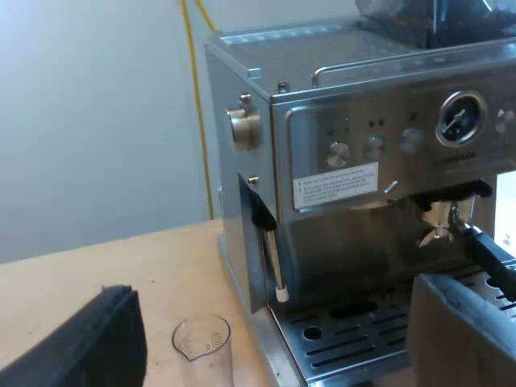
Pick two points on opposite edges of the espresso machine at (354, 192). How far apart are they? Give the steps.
True size ≈ 29.8 cm
Opposite edges: (219, 194), (495, 191)
Size in pixels = √((495 − 219)² + (194 − 191)²) = 276 px
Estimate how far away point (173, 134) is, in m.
1.150
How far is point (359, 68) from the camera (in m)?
0.352
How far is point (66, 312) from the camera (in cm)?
64.2
